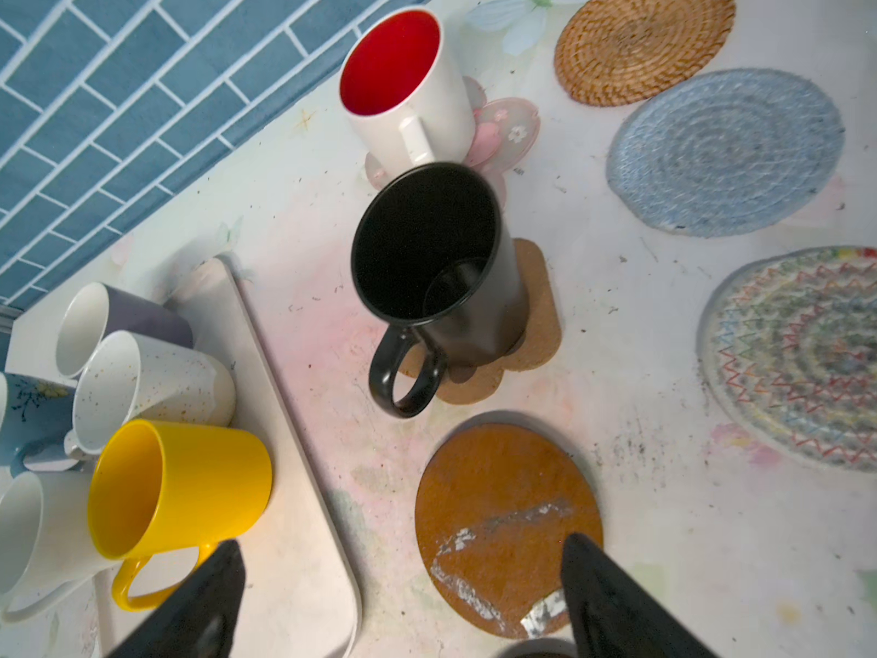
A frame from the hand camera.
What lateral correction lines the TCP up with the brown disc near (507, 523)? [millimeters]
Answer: 66 millimeters to the right
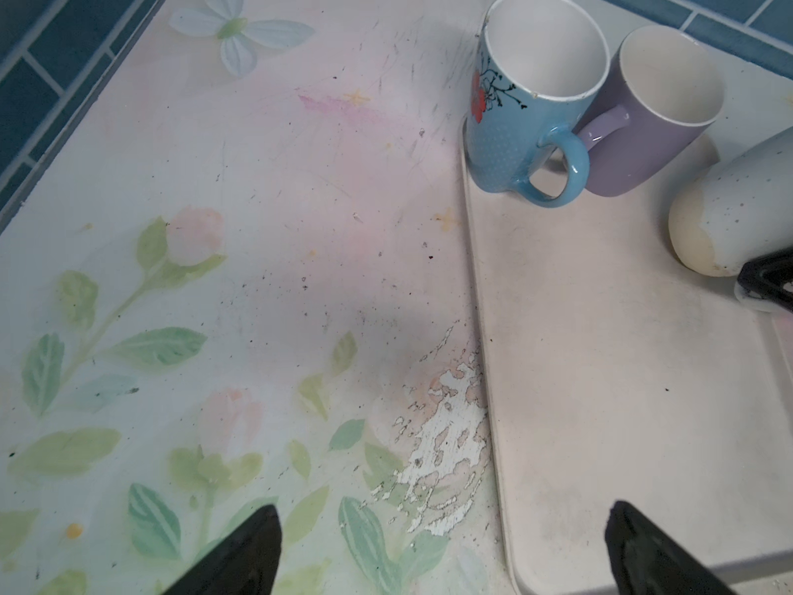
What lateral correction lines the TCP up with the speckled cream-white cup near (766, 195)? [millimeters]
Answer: 219 millimeters to the right
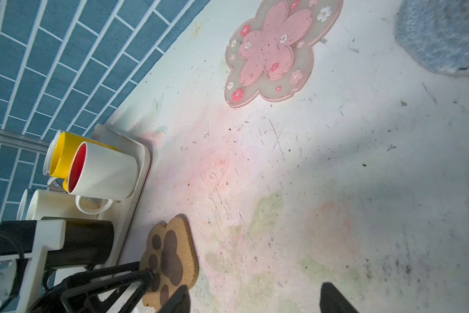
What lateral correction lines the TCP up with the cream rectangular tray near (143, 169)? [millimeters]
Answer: 195 millimeters to the left
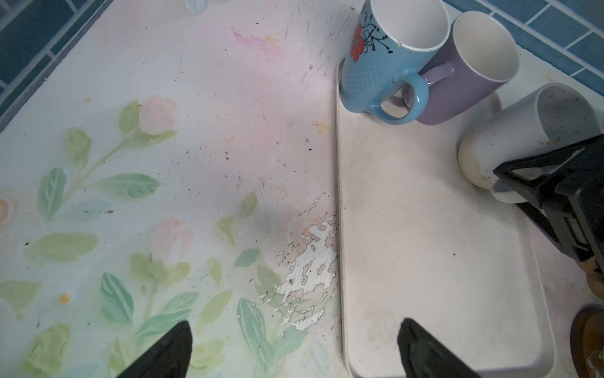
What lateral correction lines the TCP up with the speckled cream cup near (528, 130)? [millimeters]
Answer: 235 millimeters to the right
